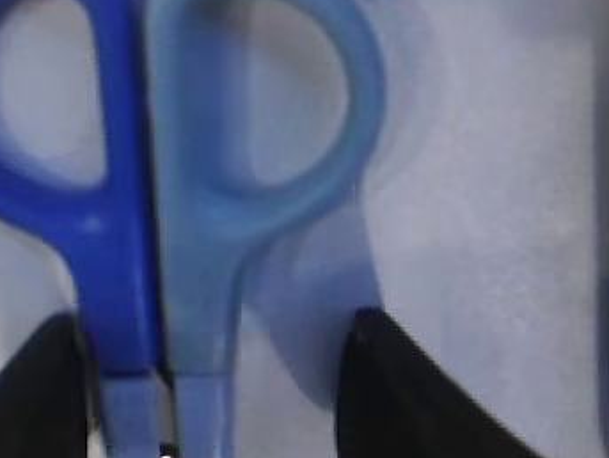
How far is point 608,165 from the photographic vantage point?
10.9 cm

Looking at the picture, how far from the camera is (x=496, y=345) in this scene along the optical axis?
12.2 cm

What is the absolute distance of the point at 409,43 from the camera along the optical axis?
10.0 centimetres

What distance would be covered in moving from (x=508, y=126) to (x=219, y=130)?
3.4 cm

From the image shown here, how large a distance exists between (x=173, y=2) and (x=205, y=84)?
0.036ft

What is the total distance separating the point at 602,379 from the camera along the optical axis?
0.126 meters

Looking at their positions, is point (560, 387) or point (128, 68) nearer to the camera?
point (128, 68)

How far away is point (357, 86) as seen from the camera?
98 millimetres

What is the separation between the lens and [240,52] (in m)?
0.098

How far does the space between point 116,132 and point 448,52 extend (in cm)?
3.9

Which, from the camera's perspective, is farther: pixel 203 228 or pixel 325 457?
pixel 325 457

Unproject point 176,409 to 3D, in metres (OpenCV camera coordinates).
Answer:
(-0.017, 0.024, 0.116)

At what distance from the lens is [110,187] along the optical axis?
10.1 centimetres

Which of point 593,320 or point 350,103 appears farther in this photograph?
point 593,320

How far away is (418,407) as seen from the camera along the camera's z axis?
0.310 ft

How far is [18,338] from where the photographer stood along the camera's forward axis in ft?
0.383

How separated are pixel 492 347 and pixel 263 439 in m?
0.035

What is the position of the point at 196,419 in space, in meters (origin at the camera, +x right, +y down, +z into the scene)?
(-0.014, 0.025, 0.117)

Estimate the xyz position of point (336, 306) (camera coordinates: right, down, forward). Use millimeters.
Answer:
(4, 10, 118)

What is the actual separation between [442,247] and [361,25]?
33mm

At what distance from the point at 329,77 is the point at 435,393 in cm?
3.7
